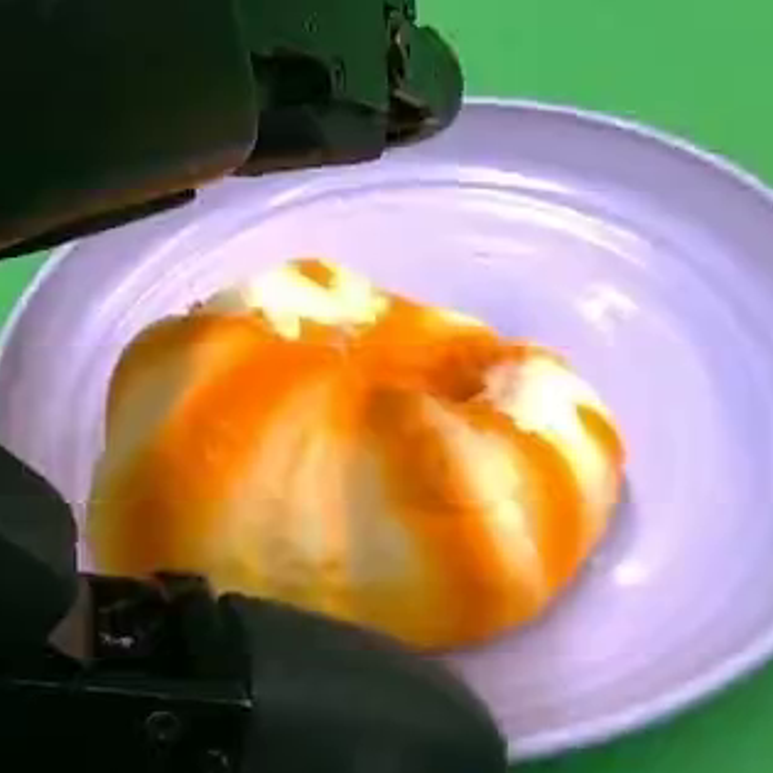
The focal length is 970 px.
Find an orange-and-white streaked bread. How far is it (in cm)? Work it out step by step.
Position in the image: (330, 442)
Edge pixels: (111, 392), (612, 514)
Span in pixels = sqrt((612 - 111)**2 + (514 - 392)**2) = 516 px
True span ~ 10.1 cm
Distance = focal length * true span / span in pixels = 970 * 10.1 / 516 = 19.0 cm
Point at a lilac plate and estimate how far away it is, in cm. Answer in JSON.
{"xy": [597, 239], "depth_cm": 26.0}
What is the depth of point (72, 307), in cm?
24.7
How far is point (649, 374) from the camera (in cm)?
23.0
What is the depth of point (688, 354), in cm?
23.3
